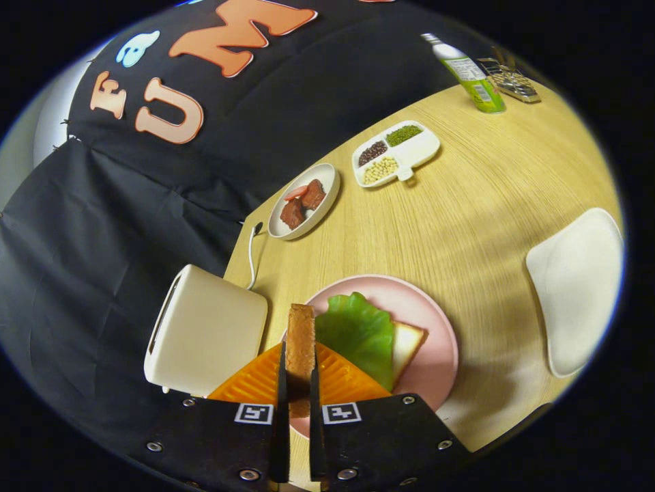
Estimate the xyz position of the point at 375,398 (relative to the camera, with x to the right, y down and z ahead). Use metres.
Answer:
(0.024, 0.076, 0.075)

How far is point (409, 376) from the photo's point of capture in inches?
5.72

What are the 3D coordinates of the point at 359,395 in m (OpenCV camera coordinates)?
(0.017, 0.076, 0.078)

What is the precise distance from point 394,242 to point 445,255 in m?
0.069

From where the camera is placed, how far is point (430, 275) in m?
0.200

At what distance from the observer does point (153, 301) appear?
2.176 ft

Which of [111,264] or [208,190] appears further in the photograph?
[208,190]

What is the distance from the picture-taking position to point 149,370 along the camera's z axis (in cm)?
17.1

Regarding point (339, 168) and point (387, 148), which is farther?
point (339, 168)

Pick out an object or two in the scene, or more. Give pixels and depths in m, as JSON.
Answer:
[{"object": "ruffled green lettuce leaf", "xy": [358, 335], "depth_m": 0.180}, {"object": "round pink plate", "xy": [437, 328], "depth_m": 0.150}, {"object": "browned toast slice", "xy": [300, 342], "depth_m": 0.119}]

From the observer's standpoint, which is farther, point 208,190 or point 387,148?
point 208,190

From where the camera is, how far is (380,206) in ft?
1.007

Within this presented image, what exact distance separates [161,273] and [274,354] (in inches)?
34.84

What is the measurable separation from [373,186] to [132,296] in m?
0.921

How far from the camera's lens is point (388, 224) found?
0.908ft

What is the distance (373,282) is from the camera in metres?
0.210

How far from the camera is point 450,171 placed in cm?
24.4

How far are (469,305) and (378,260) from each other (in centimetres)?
12.4
